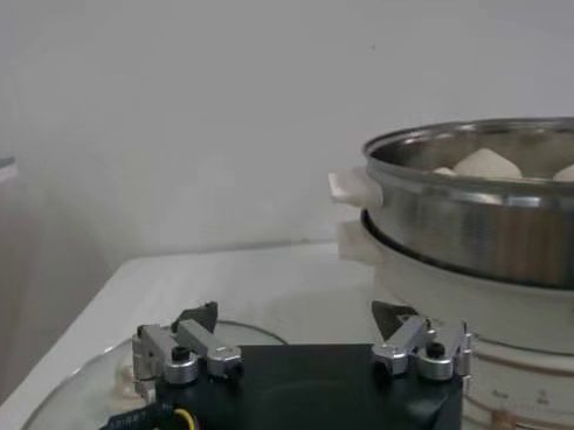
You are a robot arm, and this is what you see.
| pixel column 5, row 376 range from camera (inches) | 31.6 |
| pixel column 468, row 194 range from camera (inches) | 10.3 |
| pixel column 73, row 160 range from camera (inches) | 25.8 |
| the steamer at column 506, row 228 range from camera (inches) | 10.0 |
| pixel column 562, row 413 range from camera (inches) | 11.2 |
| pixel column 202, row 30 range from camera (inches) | 23.3 |
